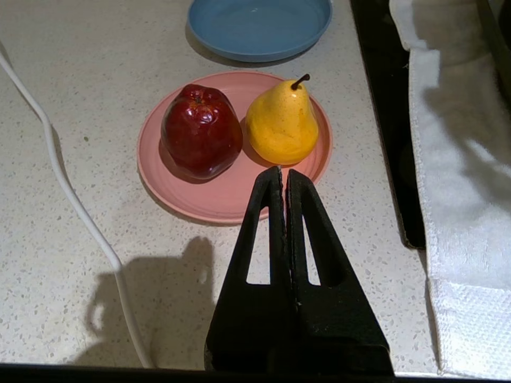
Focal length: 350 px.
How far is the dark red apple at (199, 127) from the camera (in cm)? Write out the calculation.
Actual size ~ 7.6 cm
Endpoints: (178, 95), (225, 168)
Size in pixels = sqrt((225 - 178)**2 + (168 - 95)**2) = 87 px
Distance from the camera = focal length * actual size / size in pixels = 350 * 7.6 / 87 = 30.6 cm
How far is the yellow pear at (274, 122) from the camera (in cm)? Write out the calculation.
Actual size ~ 6.2 cm
Endpoints: (247, 128), (314, 116)
Size in pixels = sqrt((314 - 247)**2 + (128 - 116)**2) = 68 px
Distance from the camera = focal length * actual size / size in pixels = 350 * 6.2 / 68 = 31.9 cm
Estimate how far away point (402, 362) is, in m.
0.26
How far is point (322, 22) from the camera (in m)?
0.47
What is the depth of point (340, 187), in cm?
34.0
